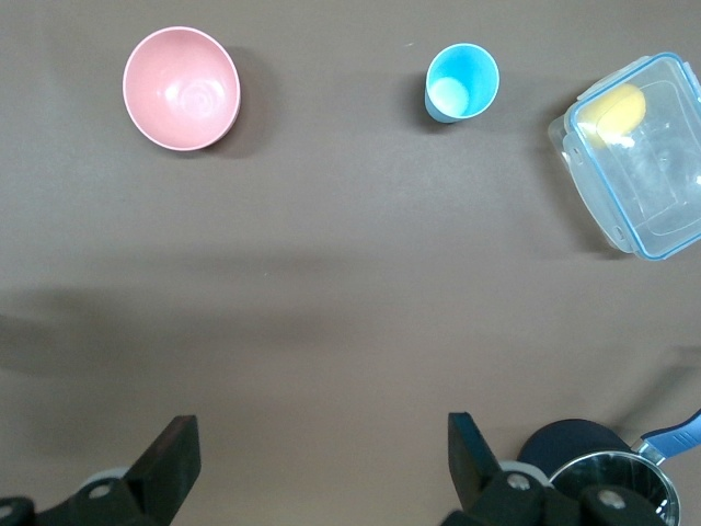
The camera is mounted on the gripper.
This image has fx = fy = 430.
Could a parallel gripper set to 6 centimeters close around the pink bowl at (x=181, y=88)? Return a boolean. false
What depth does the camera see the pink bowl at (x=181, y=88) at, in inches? 20.2 inches
